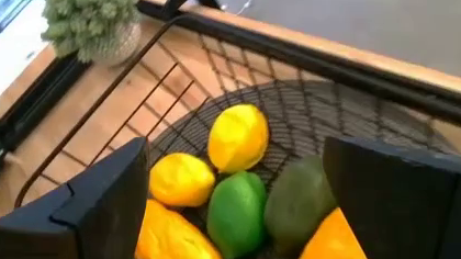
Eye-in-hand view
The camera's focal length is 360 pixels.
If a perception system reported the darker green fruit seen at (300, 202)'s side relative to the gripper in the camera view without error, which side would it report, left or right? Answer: right
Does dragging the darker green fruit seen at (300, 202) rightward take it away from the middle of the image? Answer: yes
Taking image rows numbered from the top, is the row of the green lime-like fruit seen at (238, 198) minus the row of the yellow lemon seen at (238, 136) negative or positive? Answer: positive
